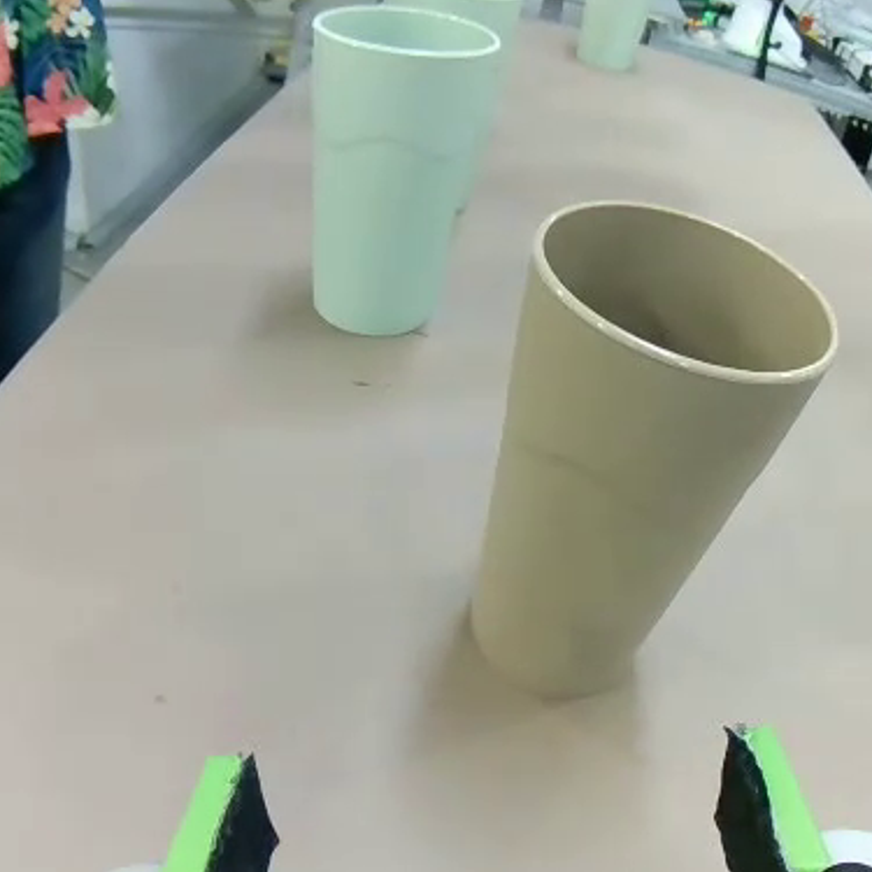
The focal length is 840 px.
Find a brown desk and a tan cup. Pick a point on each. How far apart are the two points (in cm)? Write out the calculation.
Brown desk: at (105, 542), depth: about 32.6 cm
Tan cup: at (649, 452), depth: about 20.2 cm
Difference in the image plane: about 18.9 cm
Depth difference = 32.6 - 20.2 = 12.4 cm
Total distance = sqrt(difference in the image plane^2 + depth difference^2) = sqrt(18.9^2 + 12.4^2) = 22.6 cm
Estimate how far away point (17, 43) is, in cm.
58.8
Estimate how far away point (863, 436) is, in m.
0.457
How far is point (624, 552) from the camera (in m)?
0.234
